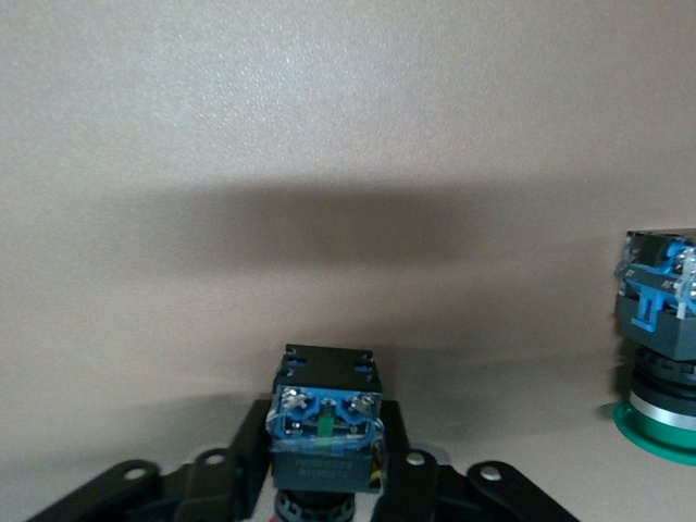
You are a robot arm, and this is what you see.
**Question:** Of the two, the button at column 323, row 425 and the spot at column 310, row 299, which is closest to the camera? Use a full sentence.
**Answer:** The nearer to the camera, of the button at column 323, row 425 and the spot at column 310, row 299, is the button at column 323, row 425.

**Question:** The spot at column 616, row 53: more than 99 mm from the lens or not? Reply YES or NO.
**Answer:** YES

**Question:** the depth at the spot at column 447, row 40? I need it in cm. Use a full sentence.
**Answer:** From the viewpoint of this photo, the spot at column 447, row 40 is 12.9 cm away.

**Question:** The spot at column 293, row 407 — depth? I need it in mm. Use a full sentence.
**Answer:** The spot at column 293, row 407 sits 125 mm from the camera.

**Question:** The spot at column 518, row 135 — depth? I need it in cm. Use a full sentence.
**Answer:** In camera coordinates, the spot at column 518, row 135 has a depth of 13.8 cm.

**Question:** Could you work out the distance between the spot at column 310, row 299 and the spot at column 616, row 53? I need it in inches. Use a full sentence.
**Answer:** The estimated distance from the spot at column 616, row 53 to the spot at column 310, row 299 is 5.0 in.

